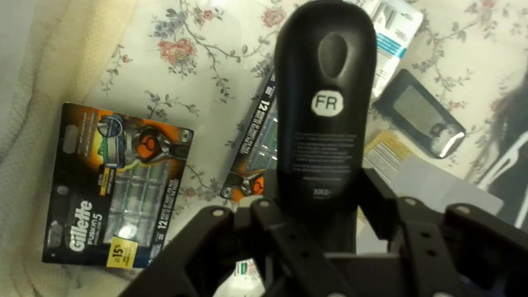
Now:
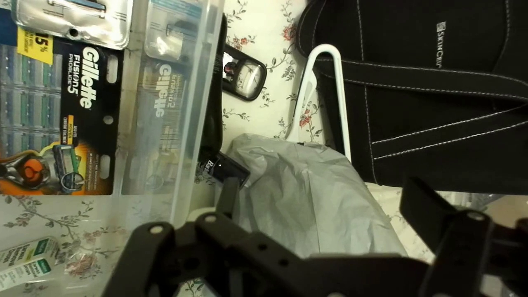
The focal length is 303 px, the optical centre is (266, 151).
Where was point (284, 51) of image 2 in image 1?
[486, 120]
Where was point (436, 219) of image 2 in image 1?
on the gripper
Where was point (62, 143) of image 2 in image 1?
hidden
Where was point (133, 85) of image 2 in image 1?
hidden
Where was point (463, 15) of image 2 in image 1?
out of view
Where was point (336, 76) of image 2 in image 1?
out of view
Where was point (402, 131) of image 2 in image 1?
out of view
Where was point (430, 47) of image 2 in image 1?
out of view
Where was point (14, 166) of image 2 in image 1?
[249, 179]
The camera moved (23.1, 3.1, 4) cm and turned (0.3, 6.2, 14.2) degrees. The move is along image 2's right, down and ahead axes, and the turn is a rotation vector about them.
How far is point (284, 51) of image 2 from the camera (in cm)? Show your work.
Match in image 1: (486, 120)
Lens distortion: small
Without the rotation = (486, 120) rotated by (-0.3, -6.2, -14.2) degrees = (427, 78)
Disparity in x = 427 − 284 = 143 px
Pixels from centre = 427 − 266 = 161 px
Depth = (focal length × move right − pixels from centre × move ahead) ÷ disparity = (303 × 23.1 − 161 × 4) ÷ 143 = (6999.3 − 644) ÷ 143 = 6355.3 ÷ 143 = 44.4 cm
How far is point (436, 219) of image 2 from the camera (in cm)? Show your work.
Match in image 1: it moves with the camera, so can't triangulate
Depth ≈ 13.0 cm
